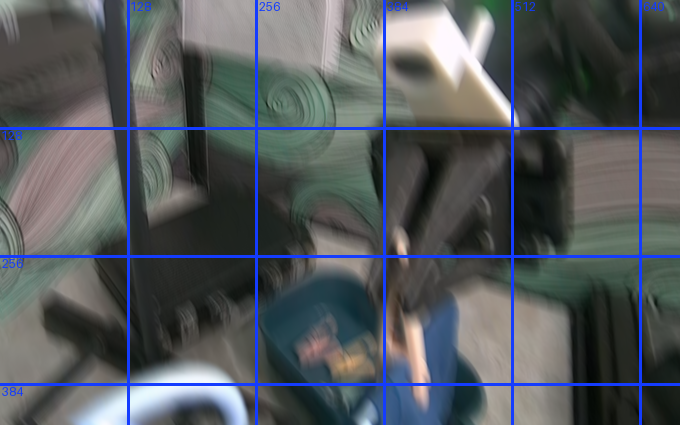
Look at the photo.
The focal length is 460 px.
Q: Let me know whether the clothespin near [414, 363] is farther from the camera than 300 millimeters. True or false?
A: False
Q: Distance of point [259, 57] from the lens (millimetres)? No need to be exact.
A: 744 millimeters
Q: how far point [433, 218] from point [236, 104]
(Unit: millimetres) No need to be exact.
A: 765 millimeters
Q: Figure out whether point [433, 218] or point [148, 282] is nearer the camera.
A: Point [433, 218]
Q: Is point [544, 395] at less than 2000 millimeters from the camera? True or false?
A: True
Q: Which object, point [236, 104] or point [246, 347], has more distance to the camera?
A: Point [236, 104]
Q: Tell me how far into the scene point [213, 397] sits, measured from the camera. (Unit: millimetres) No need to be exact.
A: 78 millimeters
